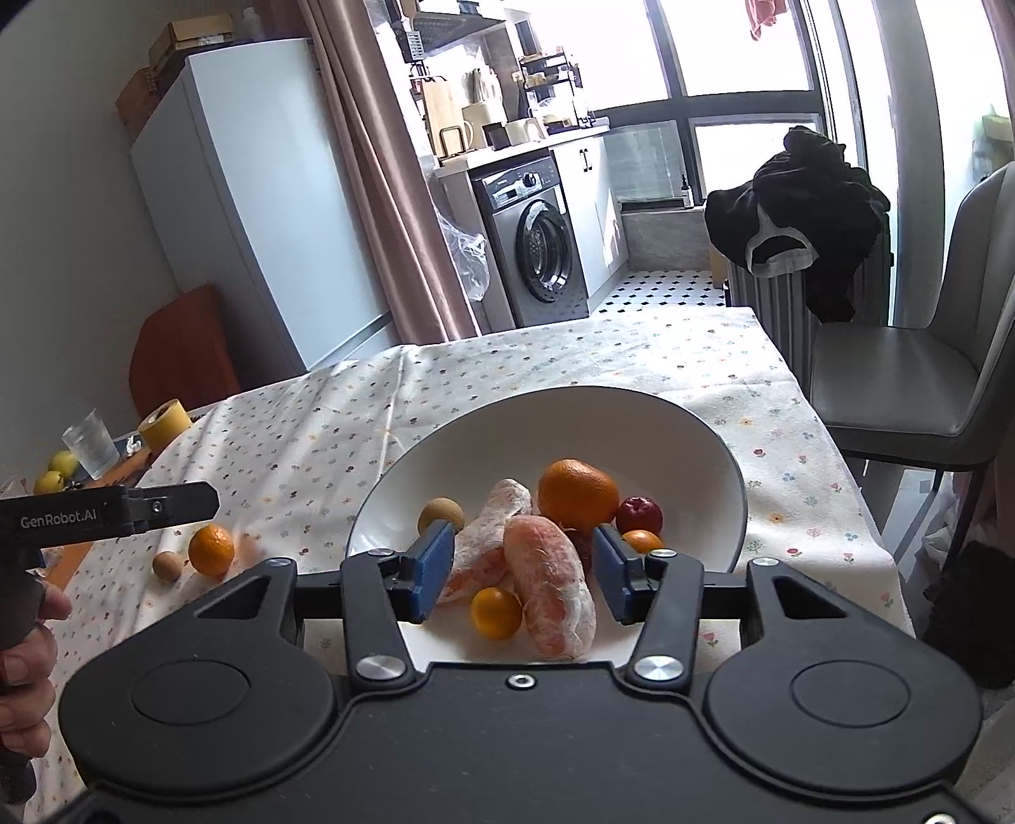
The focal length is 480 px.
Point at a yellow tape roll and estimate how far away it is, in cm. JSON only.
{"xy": [170, 419], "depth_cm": 52.2}
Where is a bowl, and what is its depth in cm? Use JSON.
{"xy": [653, 447], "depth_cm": 26.4}
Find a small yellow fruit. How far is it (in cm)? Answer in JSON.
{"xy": [449, 504], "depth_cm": 26.2}
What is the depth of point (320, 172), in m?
1.004
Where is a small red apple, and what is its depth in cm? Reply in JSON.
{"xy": [635, 513], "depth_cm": 22.4}
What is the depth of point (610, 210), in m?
2.415
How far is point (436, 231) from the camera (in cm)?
126.1
